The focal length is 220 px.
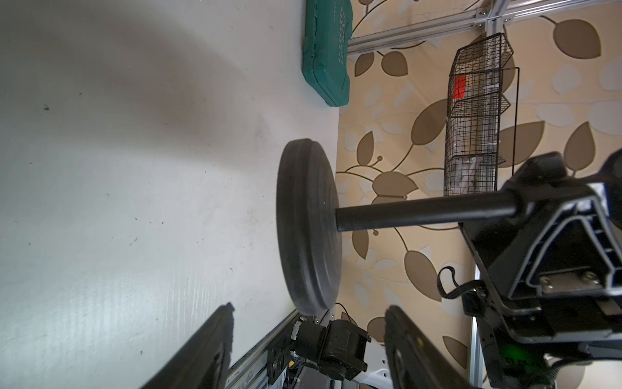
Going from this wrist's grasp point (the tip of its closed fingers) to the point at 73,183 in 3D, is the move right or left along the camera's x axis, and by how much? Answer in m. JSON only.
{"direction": "left", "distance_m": 0.168}

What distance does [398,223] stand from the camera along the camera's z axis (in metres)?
0.147

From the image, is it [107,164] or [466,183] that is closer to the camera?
[107,164]

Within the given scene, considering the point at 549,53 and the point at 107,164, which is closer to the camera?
the point at 107,164

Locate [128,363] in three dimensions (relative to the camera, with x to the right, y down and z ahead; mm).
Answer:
(-159, 138, 189)

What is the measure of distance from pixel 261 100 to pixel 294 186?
0.262 meters

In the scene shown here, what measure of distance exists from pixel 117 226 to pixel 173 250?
0.183 ft

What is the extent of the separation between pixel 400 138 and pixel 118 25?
68.5 cm

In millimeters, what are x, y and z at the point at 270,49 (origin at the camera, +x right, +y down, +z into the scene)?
(-64, -220, 351)

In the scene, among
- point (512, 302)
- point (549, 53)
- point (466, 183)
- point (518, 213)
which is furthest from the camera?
point (549, 53)

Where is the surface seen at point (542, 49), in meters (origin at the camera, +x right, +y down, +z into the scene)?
(0.598, -0.349, 0.556)

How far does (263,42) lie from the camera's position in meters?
0.333

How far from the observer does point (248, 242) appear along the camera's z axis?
326mm

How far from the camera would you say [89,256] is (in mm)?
163

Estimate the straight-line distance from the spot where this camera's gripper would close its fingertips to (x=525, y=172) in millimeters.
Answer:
166

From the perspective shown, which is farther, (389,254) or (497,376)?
(389,254)

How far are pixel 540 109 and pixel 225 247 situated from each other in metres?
0.796

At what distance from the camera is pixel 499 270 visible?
168mm

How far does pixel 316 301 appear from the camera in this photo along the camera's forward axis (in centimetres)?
12.4

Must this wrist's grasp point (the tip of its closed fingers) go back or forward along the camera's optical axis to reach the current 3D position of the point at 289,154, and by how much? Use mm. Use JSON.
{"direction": "forward", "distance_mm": 35}

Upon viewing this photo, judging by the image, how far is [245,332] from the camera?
32.8 centimetres

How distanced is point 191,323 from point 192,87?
0.244 meters

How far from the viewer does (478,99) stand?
52.0 cm

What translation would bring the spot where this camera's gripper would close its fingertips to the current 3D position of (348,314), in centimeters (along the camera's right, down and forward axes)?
(13.0, 33.9, 65.3)

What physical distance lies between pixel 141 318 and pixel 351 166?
2.174 ft

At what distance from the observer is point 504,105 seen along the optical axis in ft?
1.855

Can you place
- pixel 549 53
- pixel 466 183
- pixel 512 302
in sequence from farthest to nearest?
1. pixel 549 53
2. pixel 466 183
3. pixel 512 302
